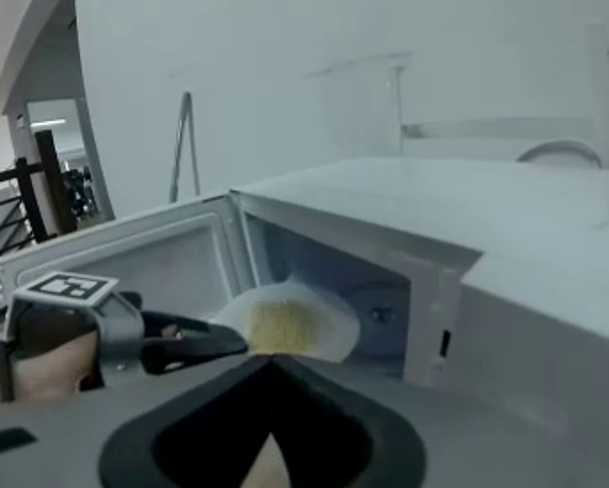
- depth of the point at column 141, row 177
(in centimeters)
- Maybe 94.7 cm.
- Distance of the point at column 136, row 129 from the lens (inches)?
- Its depth is about 34.1 in.
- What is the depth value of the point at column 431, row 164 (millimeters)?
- 354 mm or so.
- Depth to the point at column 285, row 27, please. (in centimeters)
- Depth: 54.6 cm.
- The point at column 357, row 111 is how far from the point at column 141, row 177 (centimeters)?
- They're about 86.5 cm apart.
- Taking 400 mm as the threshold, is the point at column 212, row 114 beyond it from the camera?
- Yes
